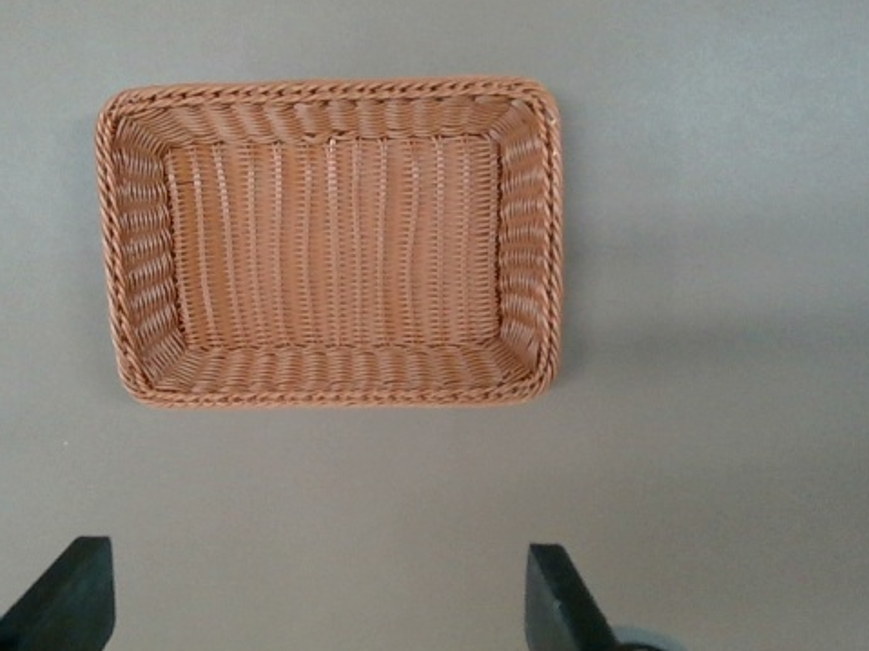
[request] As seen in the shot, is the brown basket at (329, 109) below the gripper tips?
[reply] No.
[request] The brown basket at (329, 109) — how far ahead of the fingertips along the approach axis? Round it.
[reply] The brown basket at (329, 109): 39 centimetres.
